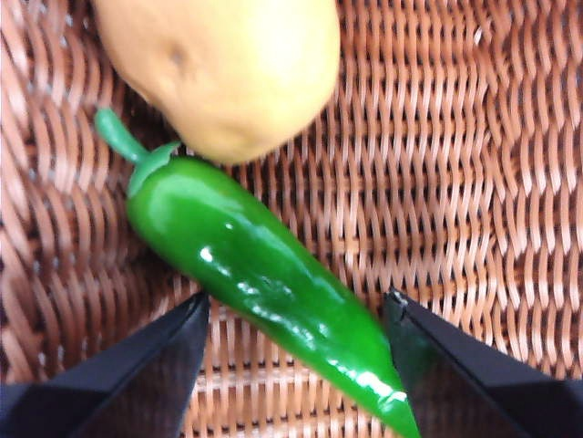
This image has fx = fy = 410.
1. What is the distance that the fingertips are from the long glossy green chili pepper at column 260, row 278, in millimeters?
19 millimeters
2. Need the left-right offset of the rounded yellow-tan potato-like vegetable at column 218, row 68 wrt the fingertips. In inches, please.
left: 0.7 inches
